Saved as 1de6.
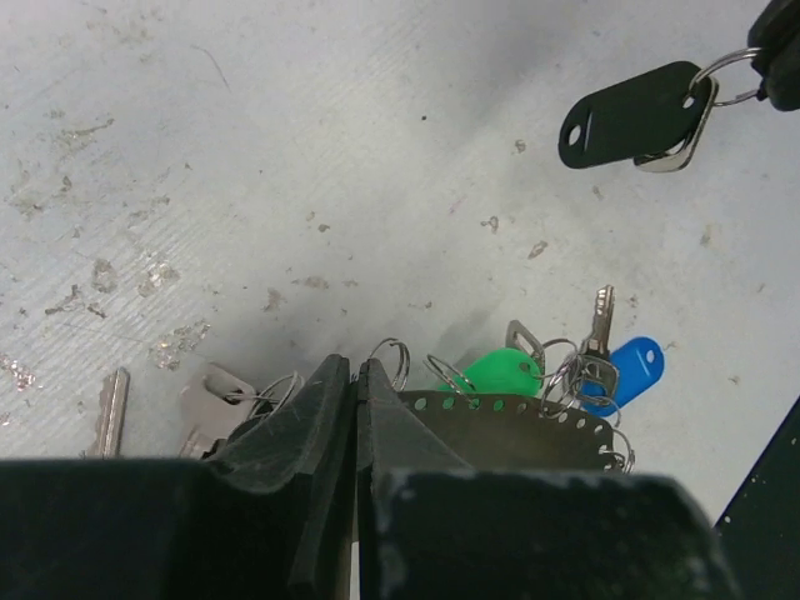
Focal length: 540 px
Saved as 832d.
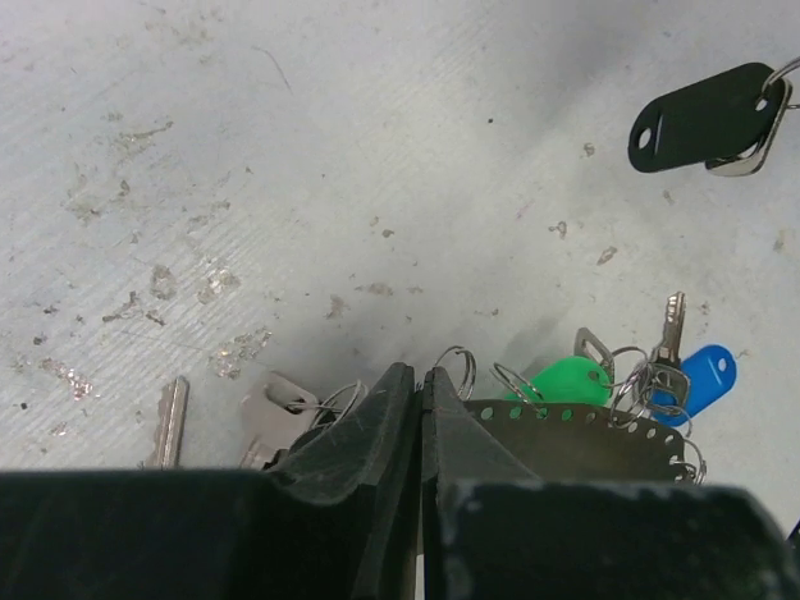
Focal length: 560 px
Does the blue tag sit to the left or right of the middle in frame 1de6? Right.
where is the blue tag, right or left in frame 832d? Right.
